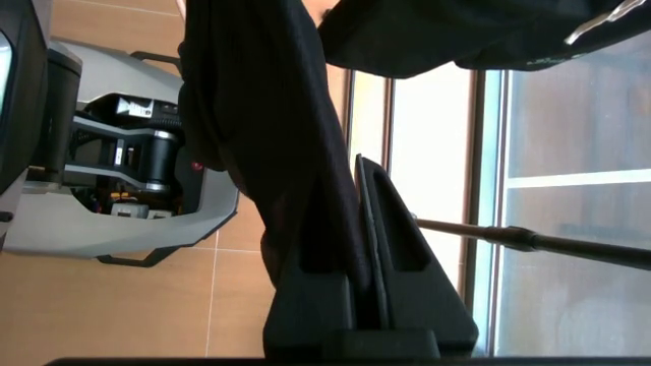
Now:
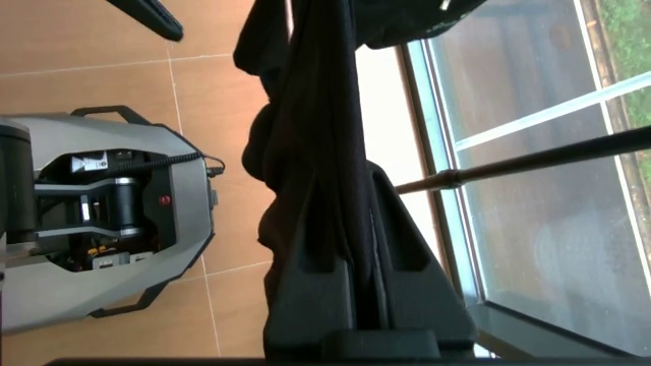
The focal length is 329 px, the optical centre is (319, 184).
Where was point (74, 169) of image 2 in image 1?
[119, 110]
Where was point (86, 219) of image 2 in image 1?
[118, 163]
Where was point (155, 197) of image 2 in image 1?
[189, 160]
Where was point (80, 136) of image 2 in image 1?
[133, 79]
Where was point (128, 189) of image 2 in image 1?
[165, 144]
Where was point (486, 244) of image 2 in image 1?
[510, 299]
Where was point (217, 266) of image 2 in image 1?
[229, 244]
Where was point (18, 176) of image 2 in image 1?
[59, 109]
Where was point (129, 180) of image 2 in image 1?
[168, 135]
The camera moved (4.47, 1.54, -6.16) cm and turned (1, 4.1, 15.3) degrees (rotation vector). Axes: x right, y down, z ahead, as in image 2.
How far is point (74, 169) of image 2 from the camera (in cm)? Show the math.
In image 1: (119, 110)
Lens distortion: small
With the camera's turn undone = (119, 110) rotated by (-1, -4.1, -15.3) degrees = (73, 174)
Shift in y = 174 - 169 = 5 px, too small to triangulate
Estimated depth ~ 93.2 cm
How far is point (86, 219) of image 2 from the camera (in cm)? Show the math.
In image 1: (118, 163)
Lens distortion: small
With the camera's turn undone = (118, 163) rotated by (-1, -4.1, -15.3) degrees = (87, 227)
Shift in y = 227 - 219 = 8 px, too small to triangulate
Estimated depth ~ 88.3 cm
